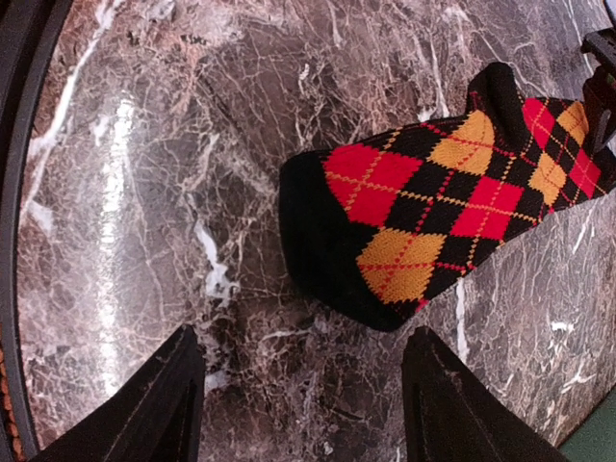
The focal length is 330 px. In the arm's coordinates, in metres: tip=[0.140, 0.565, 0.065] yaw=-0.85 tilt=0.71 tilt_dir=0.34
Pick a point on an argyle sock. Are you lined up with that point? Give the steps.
Argyle sock: at (367, 233)
Where the gripper would land if lowered straight down: (267, 314)
Error right in the picture ≈ 0.037 m
Error up in the picture ≈ 0.031 m
Picture right, in the arm's axes = (cos(yaw), sin(yaw)) = (cos(-0.85), sin(-0.85)) = (0.660, -0.751)
Picture up, in the arm's axes = (-sin(yaw), cos(yaw)) = (0.751, 0.660)
Move = error right × picture right + error up × picture up = 0.037 × (0.660, -0.751) + 0.031 × (0.751, 0.660) = (0.048, -0.007) m
New position = tip + move = (0.140, 0.565) + (0.048, -0.007) = (0.188, 0.558) m
Length of the move = √(0.048² + (-0.007)²) = 0.049 m
Lined up (within 0.02 m)? 0.049 ≥ 0.02, so no
